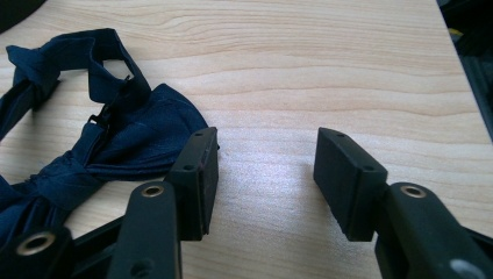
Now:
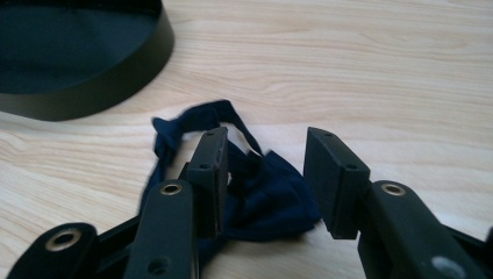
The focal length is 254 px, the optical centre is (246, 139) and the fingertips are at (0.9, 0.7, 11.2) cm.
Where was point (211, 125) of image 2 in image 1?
[93, 60]
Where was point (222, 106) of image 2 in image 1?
[105, 36]
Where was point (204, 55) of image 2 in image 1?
out of view
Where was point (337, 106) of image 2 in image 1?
[242, 37]
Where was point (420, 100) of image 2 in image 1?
[327, 29]
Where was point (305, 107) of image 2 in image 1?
[206, 40]
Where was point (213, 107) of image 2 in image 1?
[92, 36]
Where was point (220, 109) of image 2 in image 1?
[102, 41]
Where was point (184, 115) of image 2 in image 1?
[50, 43]
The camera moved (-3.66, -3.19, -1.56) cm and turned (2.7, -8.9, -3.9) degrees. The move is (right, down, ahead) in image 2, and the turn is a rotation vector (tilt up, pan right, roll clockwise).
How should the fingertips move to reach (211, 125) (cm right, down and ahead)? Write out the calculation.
Match in image 1: (93, 60)
Lens distortion: small
Without the rotation = (93, 60) rotated by (-2.7, 8.9, 3.9) degrees = (149, 70)
Shift in x = 149 - 211 = -62 px
Pixels from centre = 149 - 246 = -97 px
Depth = (focal length * move right - pixels from centre * move ahead) / shift = (254 * (-3.66) - (-97) * (-1.56)) / (-62) = (-929.64 - 151.32) / (-62) = -1080.96 / (-62) = 17.4 cm
Right of the camera = (x - centre x) * depth / focal length = (211 - 246) * 17.4 / 254 = -2.4 cm
Down from the camera = (y - centre y) * depth / focal length = (125 - 139) * 17.4 / 254 = -1.0 cm
From the fingertips = (right, down, depth) - fingertips = (-2.4, -1.0, 17.4) - (0.9, 0.7, 11.2) = (-3.3, -1.7, 6.2) cm
If I closed now, would that point be between the fingertips? no
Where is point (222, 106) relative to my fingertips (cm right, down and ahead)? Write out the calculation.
Match in image 1: (105, 36)
Lens distortion: small
Without the rotation = (105, 36) rotated by (-2.7, 8.9, 3.9) degrees = (161, 49)
Shift in x = 161 - 222 = -61 px
Pixels from centre = 161 - 246 = -85 px
Depth = (focal length * move right - pixels from centre * move ahead) / shift = (254 * (-3.66) - (-85) * (-1.56)) / (-61) = (-929.64 - 132.6) / (-61) = -1062.24 / (-61) = 17.4 cm
Right of the camera = (x - centre x) * depth / focal length = (222 - 246) * 17.4 / 254 = -1.6 cm
Down from the camera = (y - centre y) * depth / focal length = (106 - 139) * 17.4 / 254 = -2.3 cm
From the fingertips = (right, down, depth) - fingertips = (-1.6, -2.3, 17.4) - (0.9, 0.7, 11.2) = (-2.5, -3.0, 6.2) cm
If I closed now, would that point be between the fingertips? no
